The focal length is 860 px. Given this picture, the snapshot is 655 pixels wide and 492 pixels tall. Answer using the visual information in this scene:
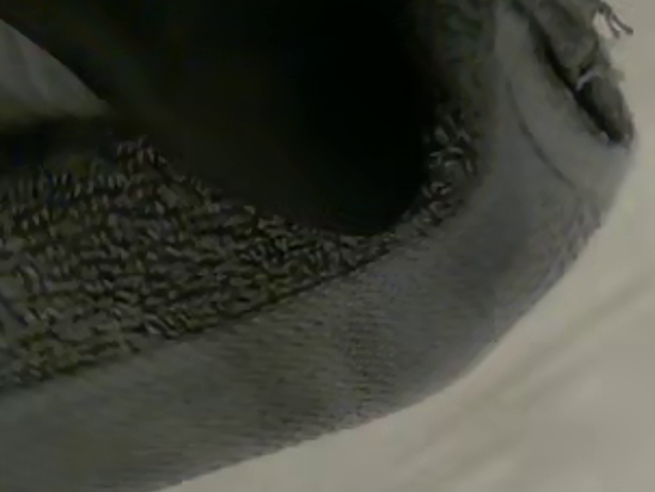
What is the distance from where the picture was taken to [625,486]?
601 mm

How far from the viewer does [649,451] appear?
0.609m

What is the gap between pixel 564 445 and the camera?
616mm

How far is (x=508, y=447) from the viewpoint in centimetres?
61.8

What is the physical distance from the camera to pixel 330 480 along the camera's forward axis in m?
0.627

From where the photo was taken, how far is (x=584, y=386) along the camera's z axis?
2.057 feet

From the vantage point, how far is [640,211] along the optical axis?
684mm
